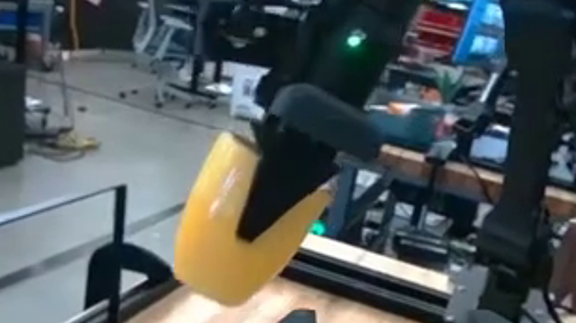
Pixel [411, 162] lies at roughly 177.0 centimetres from the camera.
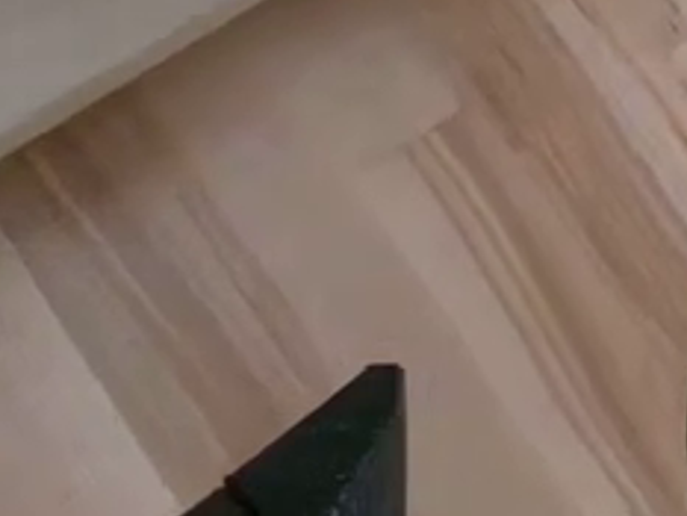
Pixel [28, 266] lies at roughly 27.6 centimetres from the camera.
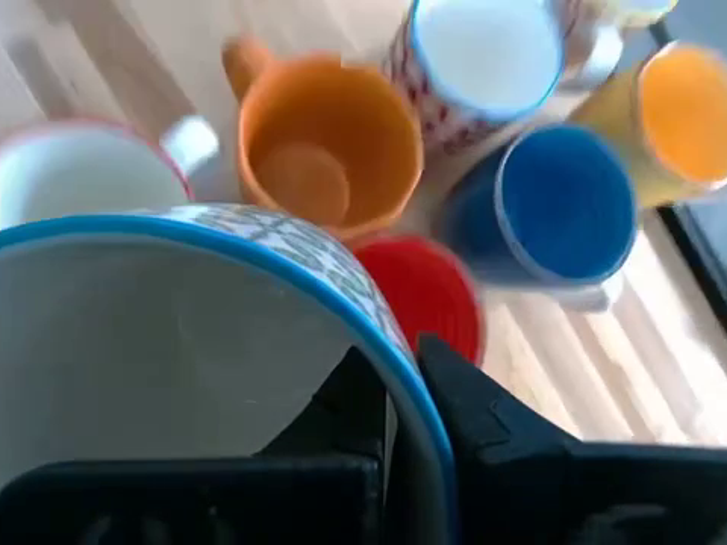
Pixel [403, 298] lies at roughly 25.0 centimetres from the camera.
